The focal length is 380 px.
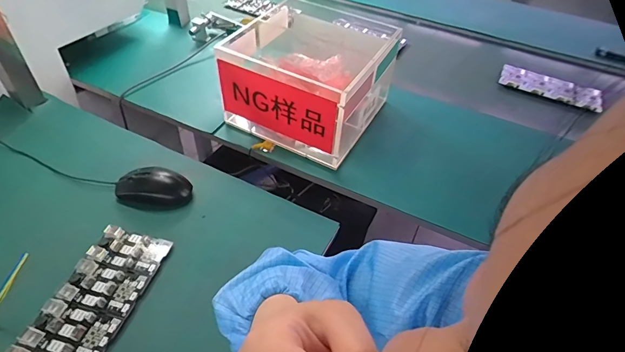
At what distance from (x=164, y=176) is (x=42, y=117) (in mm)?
301

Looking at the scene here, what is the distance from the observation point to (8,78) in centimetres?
68.1

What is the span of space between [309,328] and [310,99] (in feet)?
1.531

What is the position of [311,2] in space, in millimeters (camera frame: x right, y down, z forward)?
(-3, -557, 1219)

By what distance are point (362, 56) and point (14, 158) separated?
639 millimetres

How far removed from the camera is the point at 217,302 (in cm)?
30.3

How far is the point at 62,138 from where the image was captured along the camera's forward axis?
65.5 centimetres

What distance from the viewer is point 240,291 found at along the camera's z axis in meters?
0.297

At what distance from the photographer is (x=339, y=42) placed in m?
0.760

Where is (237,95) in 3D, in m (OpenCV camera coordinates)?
(-0.137, -0.146, 0.687)

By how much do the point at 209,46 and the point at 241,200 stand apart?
1.725ft

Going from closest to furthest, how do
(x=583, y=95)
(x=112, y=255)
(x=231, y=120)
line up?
(x=112, y=255)
(x=231, y=120)
(x=583, y=95)

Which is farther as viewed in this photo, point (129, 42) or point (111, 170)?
point (129, 42)

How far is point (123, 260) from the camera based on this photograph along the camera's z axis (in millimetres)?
502

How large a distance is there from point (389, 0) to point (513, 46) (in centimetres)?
40.2

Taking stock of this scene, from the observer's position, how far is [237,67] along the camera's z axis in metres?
0.641

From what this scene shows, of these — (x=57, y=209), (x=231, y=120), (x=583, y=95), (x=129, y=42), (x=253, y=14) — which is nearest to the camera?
(x=57, y=209)

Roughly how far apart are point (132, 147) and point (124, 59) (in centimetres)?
37.9

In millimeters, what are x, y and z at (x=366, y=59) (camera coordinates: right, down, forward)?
(109, -236, 765)

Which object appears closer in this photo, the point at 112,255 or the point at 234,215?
the point at 112,255

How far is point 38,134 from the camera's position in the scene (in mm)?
653

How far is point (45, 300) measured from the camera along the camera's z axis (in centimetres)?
47.6
